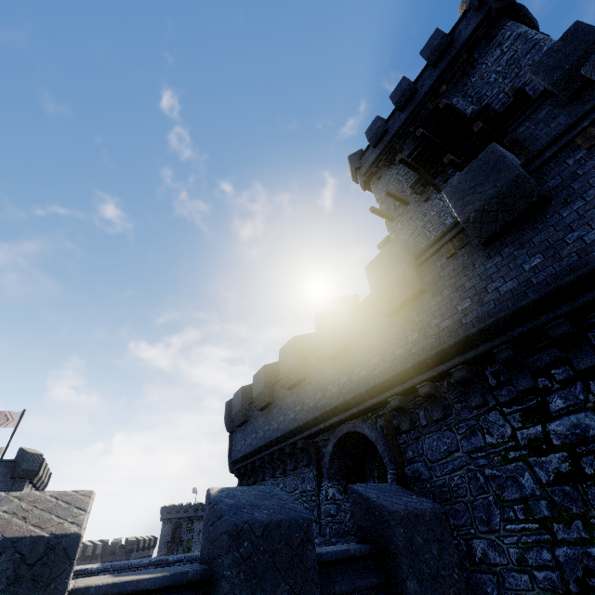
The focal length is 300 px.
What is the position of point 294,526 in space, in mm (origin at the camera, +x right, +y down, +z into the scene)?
(-47, 3340, 4336)

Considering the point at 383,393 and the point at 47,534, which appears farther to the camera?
the point at 383,393

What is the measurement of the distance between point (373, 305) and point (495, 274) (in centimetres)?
359

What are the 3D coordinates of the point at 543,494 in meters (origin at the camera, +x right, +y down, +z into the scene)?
(4.14, 3.31, 5.01)

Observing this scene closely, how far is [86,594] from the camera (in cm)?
339

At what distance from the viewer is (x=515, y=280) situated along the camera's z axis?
579 centimetres

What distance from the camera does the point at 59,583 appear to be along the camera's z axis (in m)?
3.01

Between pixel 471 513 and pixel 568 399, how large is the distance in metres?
2.92

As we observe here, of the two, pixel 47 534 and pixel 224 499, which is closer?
pixel 47 534

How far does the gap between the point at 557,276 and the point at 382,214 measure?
41.0 ft

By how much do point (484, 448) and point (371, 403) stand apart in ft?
9.72

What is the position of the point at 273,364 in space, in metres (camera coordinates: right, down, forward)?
(-1.18, 3.35, 14.79)

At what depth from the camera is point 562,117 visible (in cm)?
841

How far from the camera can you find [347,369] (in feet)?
31.6

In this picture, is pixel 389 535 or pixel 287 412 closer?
pixel 389 535

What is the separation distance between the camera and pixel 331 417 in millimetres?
9906

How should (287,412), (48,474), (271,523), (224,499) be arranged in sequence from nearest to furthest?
(271,523)
(224,499)
(287,412)
(48,474)

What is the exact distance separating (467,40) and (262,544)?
71.3 ft

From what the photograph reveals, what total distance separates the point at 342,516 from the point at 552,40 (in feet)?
63.5

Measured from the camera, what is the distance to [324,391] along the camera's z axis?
10391mm

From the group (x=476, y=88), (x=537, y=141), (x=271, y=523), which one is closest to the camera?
(x=271, y=523)

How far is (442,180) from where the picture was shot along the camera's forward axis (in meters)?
14.8

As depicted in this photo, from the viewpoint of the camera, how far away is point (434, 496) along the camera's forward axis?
6602 mm
